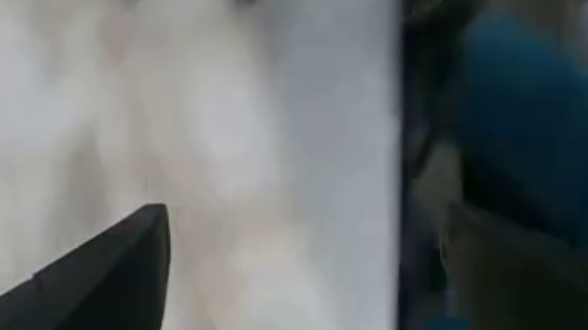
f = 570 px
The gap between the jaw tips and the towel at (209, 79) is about 0.175 m.
